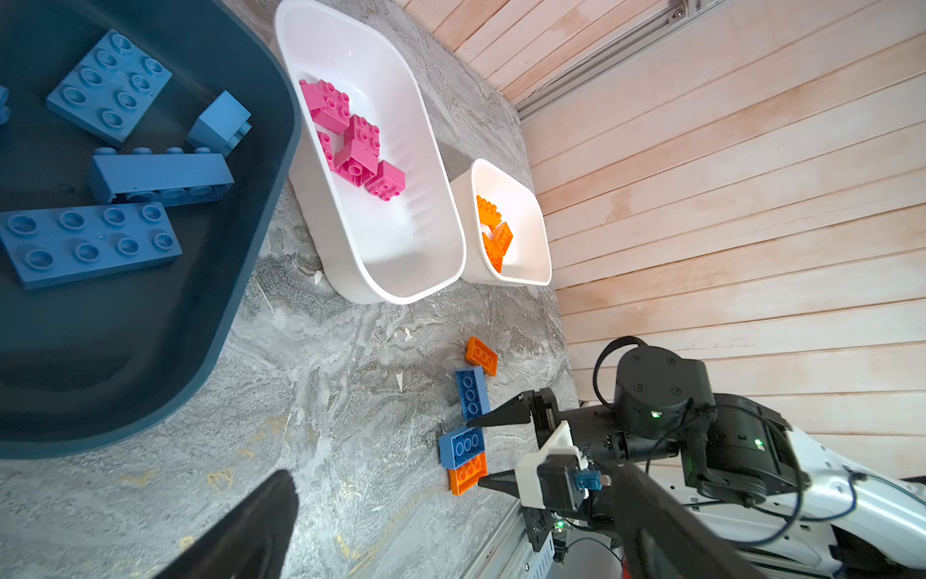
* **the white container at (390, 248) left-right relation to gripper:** left
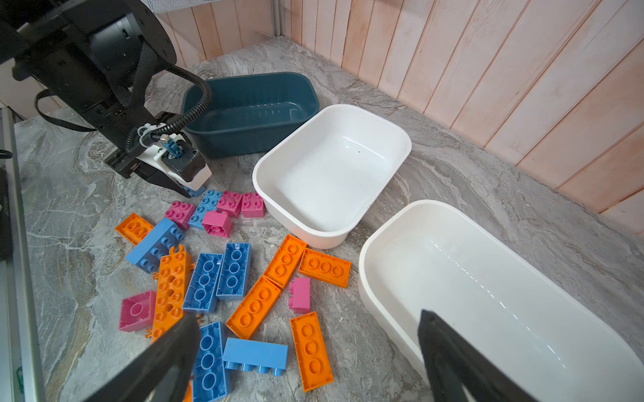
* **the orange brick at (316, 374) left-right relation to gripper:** right
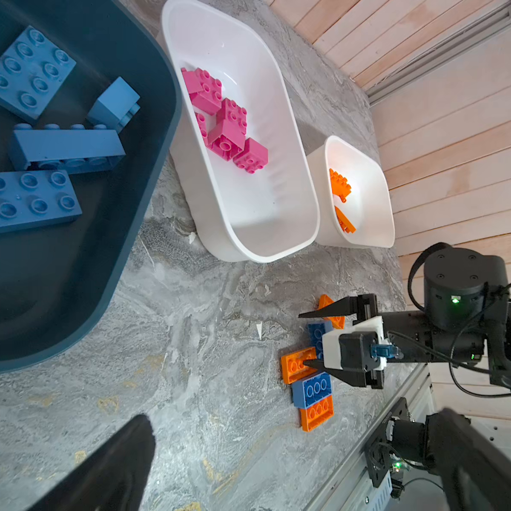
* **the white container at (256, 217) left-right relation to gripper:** left
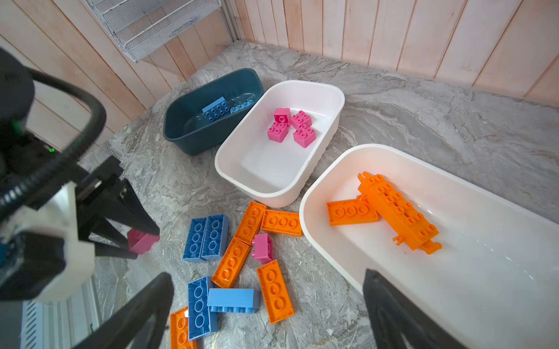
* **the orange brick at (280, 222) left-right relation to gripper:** right
